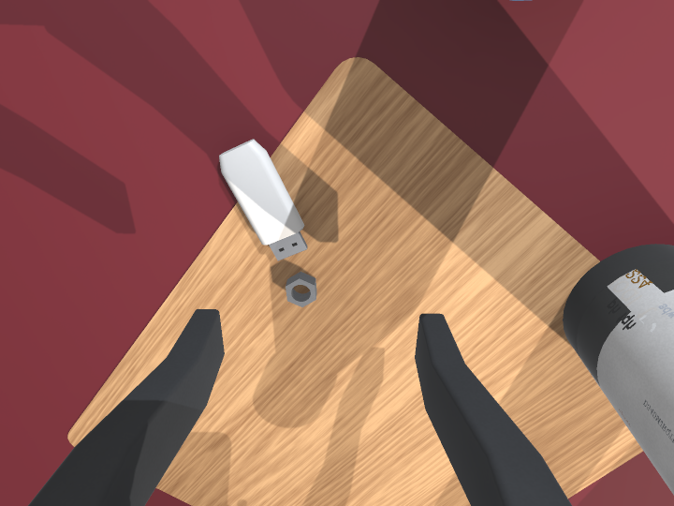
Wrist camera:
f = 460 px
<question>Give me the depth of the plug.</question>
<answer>0.18 m.</answer>
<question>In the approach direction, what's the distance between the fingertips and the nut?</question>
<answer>0.03 m.</answer>
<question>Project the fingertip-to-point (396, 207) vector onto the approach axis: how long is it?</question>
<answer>0.04 m.</answer>
